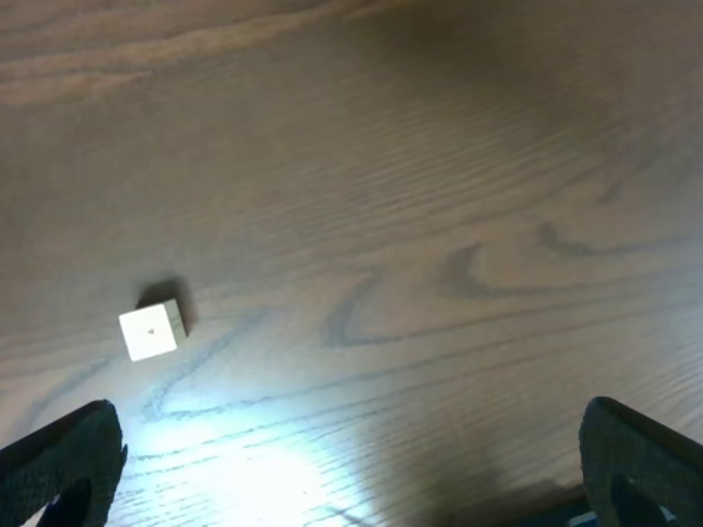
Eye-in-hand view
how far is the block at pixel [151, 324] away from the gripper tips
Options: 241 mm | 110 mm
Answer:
241 mm
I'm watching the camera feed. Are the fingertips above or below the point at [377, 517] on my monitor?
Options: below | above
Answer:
above
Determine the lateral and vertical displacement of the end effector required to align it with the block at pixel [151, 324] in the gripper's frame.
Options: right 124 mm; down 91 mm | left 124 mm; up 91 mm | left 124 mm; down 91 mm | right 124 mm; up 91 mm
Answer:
left 124 mm; down 91 mm
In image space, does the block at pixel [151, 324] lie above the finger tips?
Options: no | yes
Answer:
yes
